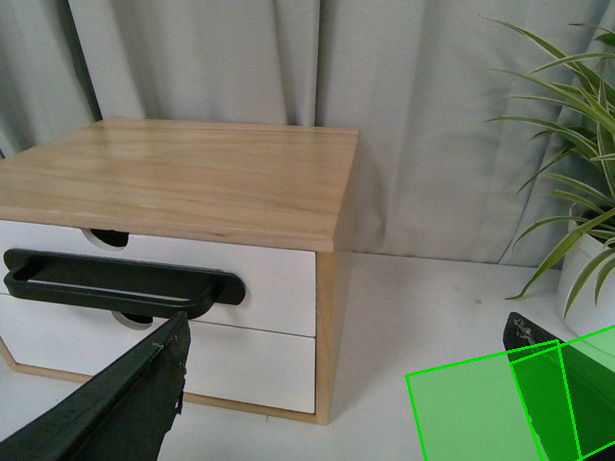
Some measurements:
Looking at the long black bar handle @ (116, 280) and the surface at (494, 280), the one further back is the surface at (494, 280).
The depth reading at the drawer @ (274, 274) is 27.4 centimeters.
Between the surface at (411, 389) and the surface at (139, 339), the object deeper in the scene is the surface at (411, 389).
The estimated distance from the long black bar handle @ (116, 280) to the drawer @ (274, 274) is 12.5 centimeters.
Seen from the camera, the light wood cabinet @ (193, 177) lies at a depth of 34.4 centimeters.
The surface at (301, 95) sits 47.4 centimeters from the camera.
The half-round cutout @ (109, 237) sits 30.1 centimeters from the camera.
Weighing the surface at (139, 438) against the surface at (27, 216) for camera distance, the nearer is the surface at (139, 438).
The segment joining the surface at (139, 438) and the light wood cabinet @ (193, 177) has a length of 29.0 centimeters.
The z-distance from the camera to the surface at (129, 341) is 34.9 centimeters.
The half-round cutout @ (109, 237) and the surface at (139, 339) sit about 10.2 centimeters from each other.
